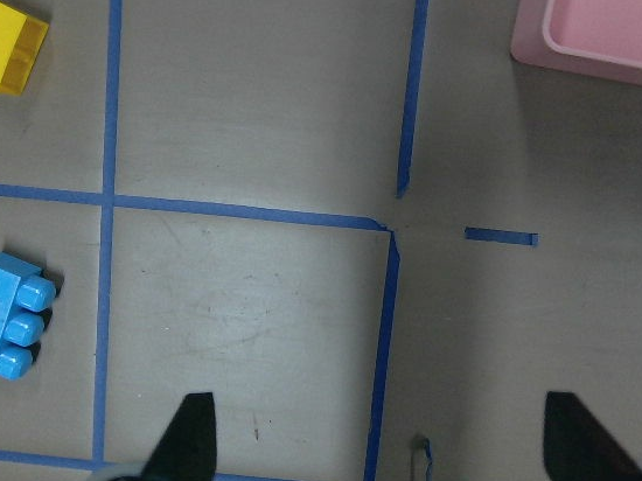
How far should you strafe to line up with the yellow block, in centimeters? Leave out the unit. Count left as positive.
=> 27.0
Along the tool's pointing axis, how far past the tip is the yellow block, in centimeters? Leave out the unit.
=> 26.1
